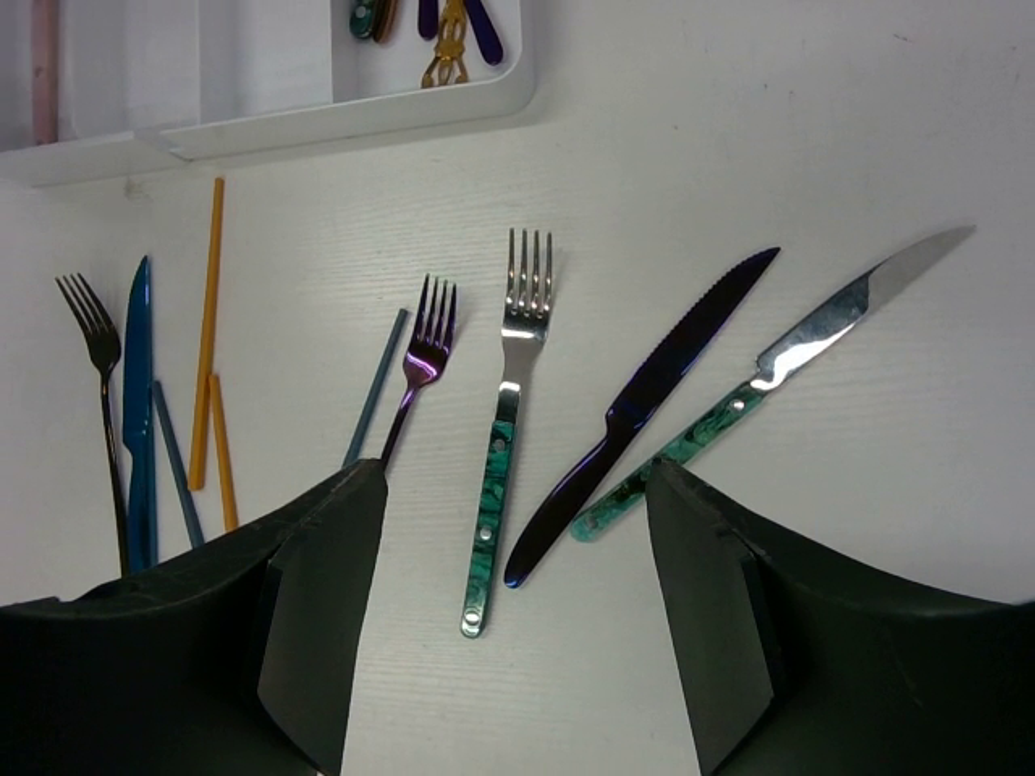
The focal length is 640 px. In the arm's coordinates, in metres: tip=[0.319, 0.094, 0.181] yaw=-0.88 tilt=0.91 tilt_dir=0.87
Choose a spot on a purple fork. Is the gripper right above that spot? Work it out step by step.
Purple fork: at (429, 348)
Spot straight below the gripper: (597, 437)
Offset right in the image ≈ -0.090 m
Offset up in the image ≈ 0.048 m
Image right, in the arm's axes = (cos(yaw), sin(yaw)) = (cos(-0.88), sin(-0.88)) = (0.637, -0.771)
Image up, in the arm's axes = (-sin(yaw), cos(yaw)) = (0.771, 0.637)
Move = offset right × image right + offset up × image up = -0.090 × (0.637, -0.771) + 0.048 × (0.771, 0.637) = (-0.020, 0.100) m
Target = tip + move = (0.319, 0.094) + (-0.020, 0.100) = (0.299, 0.194) m
Distance to move = √((-0.020)² + 0.100²) = 0.102 m
Lined up (within 0.02 m)? 0.102 ≥ 0.02, so no
